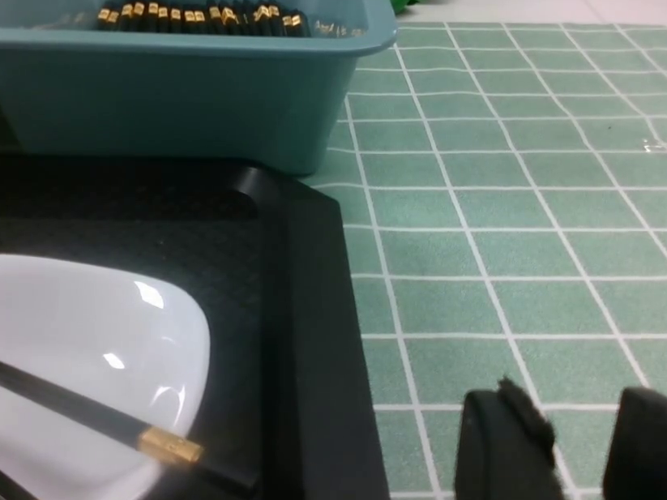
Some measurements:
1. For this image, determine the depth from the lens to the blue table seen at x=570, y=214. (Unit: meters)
0.406
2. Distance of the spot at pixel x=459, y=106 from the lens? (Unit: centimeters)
49.7
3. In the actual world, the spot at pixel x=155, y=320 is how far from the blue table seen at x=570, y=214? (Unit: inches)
9.4
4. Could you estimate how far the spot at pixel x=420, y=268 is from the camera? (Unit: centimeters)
36.3
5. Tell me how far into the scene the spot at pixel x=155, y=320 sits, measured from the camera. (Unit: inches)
11.0
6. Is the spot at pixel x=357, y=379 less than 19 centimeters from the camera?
no
